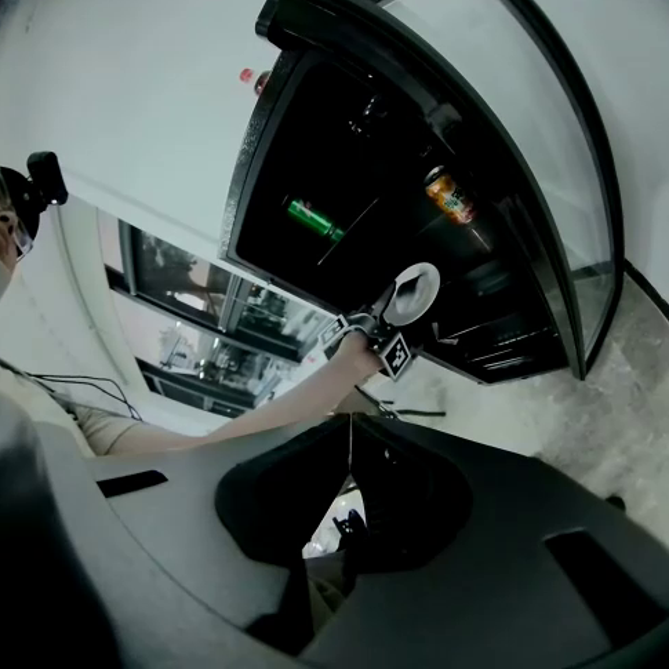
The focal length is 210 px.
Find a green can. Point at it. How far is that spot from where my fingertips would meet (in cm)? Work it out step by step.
Where the fingertips would meet: pixel (336, 411), depth ≈ 10.7 cm
Green can: pixel (320, 224), depth ≈ 39.9 cm
Ahead = object depth − fingertip depth = 39.9 − 10.7 = 29.2 cm
Right of the fingertips ≈ -5.1 cm
Down from the fingertips ≈ -23.3 cm
Straight-line distance = √(ahead² + right² + down²) = √(29.2² + (-5.1)² + (-23.3)²) = 37.7 cm
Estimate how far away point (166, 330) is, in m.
1.53
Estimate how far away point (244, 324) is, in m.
1.56
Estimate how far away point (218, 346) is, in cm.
177.2
